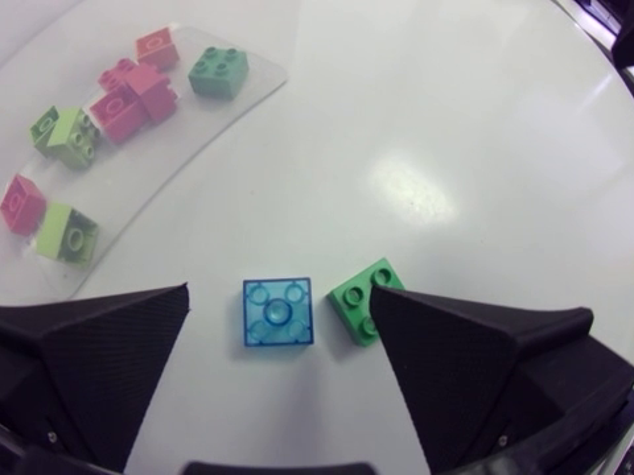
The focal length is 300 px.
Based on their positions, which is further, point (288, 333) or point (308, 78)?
point (308, 78)

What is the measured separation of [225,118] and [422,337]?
164 mm

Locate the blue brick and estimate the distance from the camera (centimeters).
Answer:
(278, 314), 13.2 centimeters

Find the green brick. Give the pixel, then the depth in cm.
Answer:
(358, 302), 13.3 cm

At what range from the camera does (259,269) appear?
15.5 cm

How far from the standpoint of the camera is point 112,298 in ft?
0.210

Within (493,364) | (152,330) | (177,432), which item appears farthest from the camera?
(177,432)

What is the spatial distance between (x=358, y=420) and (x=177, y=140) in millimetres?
183

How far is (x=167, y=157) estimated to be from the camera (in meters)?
0.151

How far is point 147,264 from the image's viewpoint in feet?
0.490

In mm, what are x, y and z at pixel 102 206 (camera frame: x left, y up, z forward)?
(113, 15, 129)

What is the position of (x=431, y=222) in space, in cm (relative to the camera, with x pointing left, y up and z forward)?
(-6.9, 0.8, 17.1)

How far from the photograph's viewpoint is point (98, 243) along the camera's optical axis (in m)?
0.140

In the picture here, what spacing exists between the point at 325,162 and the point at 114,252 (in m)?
0.140

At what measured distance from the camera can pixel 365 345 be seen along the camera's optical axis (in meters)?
0.133

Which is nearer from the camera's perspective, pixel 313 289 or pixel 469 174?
pixel 313 289

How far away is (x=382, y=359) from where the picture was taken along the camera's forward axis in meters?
0.147

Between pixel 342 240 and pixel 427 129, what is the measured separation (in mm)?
104

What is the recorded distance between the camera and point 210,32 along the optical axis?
10.7cm
